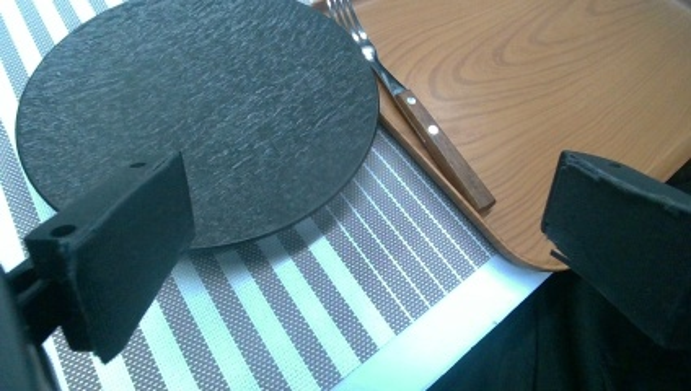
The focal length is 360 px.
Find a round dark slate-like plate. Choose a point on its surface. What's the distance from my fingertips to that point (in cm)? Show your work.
Where the fingertips would meet: at (361, 180), depth ≈ 10.8 cm
Round dark slate-like plate: at (232, 82), depth ≈ 23.4 cm
Ahead = object depth − fingertip depth = 23.4 − 10.8 = 12.6 cm
Right of the fingertips ≈ -8.0 cm
Down from the fingertips ≈ -7.1 cm
Distance = √(ahead² + right² + down²) = √(12.6² + (-8.0)² + (-7.1)²) = 16.5 cm
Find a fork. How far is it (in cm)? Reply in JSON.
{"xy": [453, 166], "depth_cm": 22.6}
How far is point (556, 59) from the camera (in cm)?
29.7
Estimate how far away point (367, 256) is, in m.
0.200
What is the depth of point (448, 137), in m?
0.245
